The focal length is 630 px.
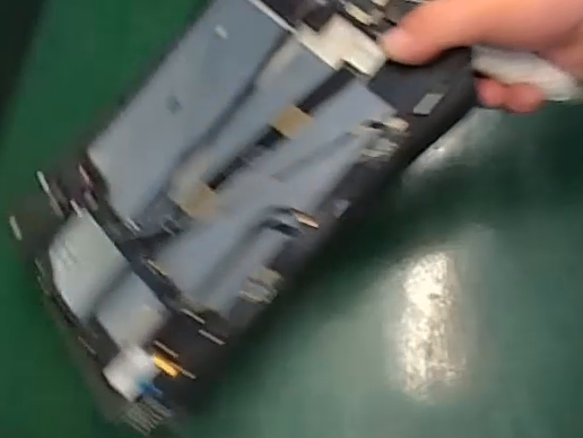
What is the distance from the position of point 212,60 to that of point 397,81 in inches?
4.35

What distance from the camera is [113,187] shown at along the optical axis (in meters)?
0.367

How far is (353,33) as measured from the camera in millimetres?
318

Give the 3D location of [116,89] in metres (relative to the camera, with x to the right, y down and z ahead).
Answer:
(-0.139, -0.105, 0.539)

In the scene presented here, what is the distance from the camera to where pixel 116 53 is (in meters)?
0.528

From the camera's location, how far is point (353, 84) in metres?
0.312

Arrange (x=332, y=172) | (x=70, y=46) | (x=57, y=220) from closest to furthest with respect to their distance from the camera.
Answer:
(x=332, y=172) → (x=57, y=220) → (x=70, y=46)

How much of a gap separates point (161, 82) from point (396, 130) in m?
0.150

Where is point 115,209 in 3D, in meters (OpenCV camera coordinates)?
(-0.094, -0.005, 0.362)

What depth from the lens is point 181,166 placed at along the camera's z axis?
347 millimetres

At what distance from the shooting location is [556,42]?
28.1 cm

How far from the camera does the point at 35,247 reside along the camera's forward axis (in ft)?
1.242

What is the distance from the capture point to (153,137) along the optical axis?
36.2 centimetres

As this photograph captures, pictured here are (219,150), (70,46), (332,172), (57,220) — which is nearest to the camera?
(332,172)

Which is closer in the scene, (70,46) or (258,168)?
(258,168)

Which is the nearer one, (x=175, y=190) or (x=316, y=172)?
(x=316, y=172)

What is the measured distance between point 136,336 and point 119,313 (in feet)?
0.056

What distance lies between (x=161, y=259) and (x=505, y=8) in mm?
208

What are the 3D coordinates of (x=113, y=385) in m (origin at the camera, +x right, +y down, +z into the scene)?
(-0.087, 0.083, 0.334)

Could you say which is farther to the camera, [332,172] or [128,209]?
[128,209]

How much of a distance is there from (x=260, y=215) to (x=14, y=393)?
21.9 centimetres

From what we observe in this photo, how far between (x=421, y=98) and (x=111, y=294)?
190mm

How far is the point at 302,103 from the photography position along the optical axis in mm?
324
